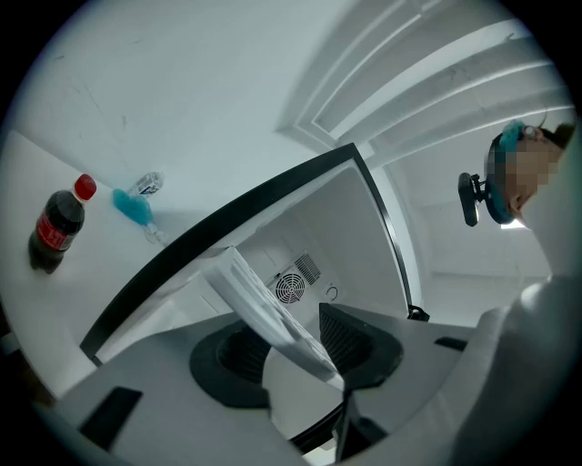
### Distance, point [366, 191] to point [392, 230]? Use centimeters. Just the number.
8.6

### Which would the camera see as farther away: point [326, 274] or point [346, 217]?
point [326, 274]

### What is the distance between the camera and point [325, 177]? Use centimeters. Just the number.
15.2

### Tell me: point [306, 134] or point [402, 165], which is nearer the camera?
point [306, 134]

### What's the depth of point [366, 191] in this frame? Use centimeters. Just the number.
18.3

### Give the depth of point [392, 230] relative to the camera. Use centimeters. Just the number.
20.4

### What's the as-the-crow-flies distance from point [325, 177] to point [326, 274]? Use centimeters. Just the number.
31.1

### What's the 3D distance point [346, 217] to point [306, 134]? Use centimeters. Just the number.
86.6

